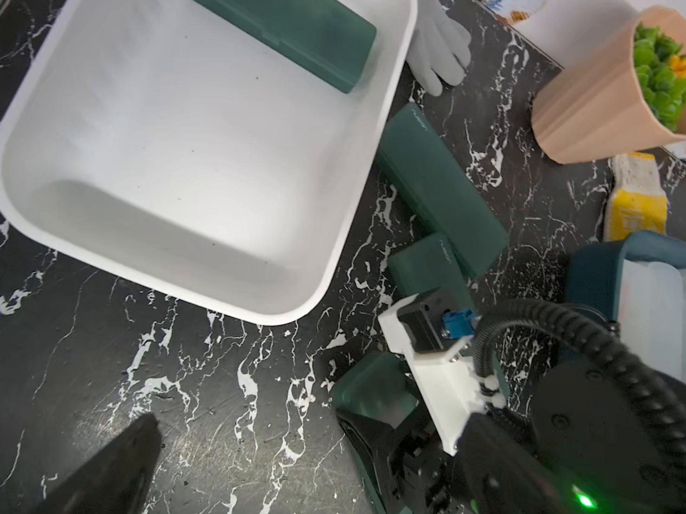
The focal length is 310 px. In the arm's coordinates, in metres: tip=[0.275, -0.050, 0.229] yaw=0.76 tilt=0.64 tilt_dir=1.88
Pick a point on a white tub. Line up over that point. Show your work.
White tub: at (179, 159)
Where the gripper would land: (244, 333)
Offset right in the picture ≈ -0.063 m
Offset up in the picture ≈ 0.155 m
Picture right, in the arm's axes = (cos(yaw), sin(yaw)) = (cos(0.76), sin(0.76)) = (0.725, 0.689)
Picture up, in the arm's axes = (-sin(yaw), cos(yaw)) = (-0.689, 0.725)
Move = offset right · picture right + offset up · picture up = -0.063 · (0.725, 0.689) + 0.155 · (-0.689, 0.725) = (-0.152, 0.069) m
Target = tip + move = (0.275, -0.050) + (-0.152, 0.069) = (0.123, 0.019) m
Distance to move = √((-0.152)² + 0.069²) = 0.167 m
Lined up to begin with (within 0.02 m)? 0.167 ≥ 0.02, so no
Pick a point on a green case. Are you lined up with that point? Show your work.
Green case: at (413, 158)
Where the gripper would land: (244, 333)
Offset right in the picture ≈ 0.177 m
Offset up in the picture ≈ 0.174 m
Picture right, in the arm's axes = (cos(yaw), sin(yaw)) = (cos(0.76), sin(0.76)) = (0.725, 0.689)
Picture up, in the arm's axes = (-sin(yaw), cos(yaw)) = (-0.689, 0.725)
Move = offset right · picture right + offset up · picture up = 0.177 · (0.725, 0.689) + 0.174 · (-0.689, 0.725) = (0.008, 0.248) m
Target = tip + move = (0.275, -0.050) + (0.008, 0.248) = (0.283, 0.198) m
Distance to move = √(0.008² + 0.248²) = 0.248 m
Lined up (within 0.02 m)? 0.248 ≥ 0.02, so no
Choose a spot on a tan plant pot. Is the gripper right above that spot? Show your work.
Tan plant pot: at (593, 117)
Where the gripper would land: (244, 333)
Offset right in the picture ≈ 0.369 m
Offset up in the picture ≈ 0.217 m
Picture right, in the arm's axes = (cos(yaw), sin(yaw)) = (cos(0.76), sin(0.76)) = (0.725, 0.689)
Picture up, in the arm's axes = (-sin(yaw), cos(yaw)) = (-0.689, 0.725)
Move = offset right · picture right + offset up · picture up = 0.369 · (0.725, 0.689) + 0.217 · (-0.689, 0.725) = (0.118, 0.412) m
Target = tip + move = (0.275, -0.050) + (0.118, 0.412) = (0.393, 0.362) m
Distance to move = √(0.118² + 0.412²) = 0.429 m
Lined up (within 0.02 m)? 0.429 ≥ 0.02, so no
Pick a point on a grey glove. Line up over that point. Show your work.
Grey glove: at (438, 55)
Where the gripper would land: (244, 333)
Offset right in the picture ≈ 0.221 m
Offset up in the picture ≈ 0.299 m
Picture right, in the arm's axes = (cos(yaw), sin(yaw)) = (cos(0.76), sin(0.76)) = (0.725, 0.689)
Picture up, in the arm's axes = (-sin(yaw), cos(yaw)) = (-0.689, 0.725)
Move = offset right · picture right + offset up · picture up = 0.221 · (0.725, 0.689) + 0.299 · (-0.689, 0.725) = (-0.046, 0.369) m
Target = tip + move = (0.275, -0.050) + (-0.046, 0.369) = (0.229, 0.319) m
Distance to move = √((-0.046)² + 0.369²) = 0.372 m
Lined up to begin with (within 0.02 m)? 0.372 ≥ 0.02, so no
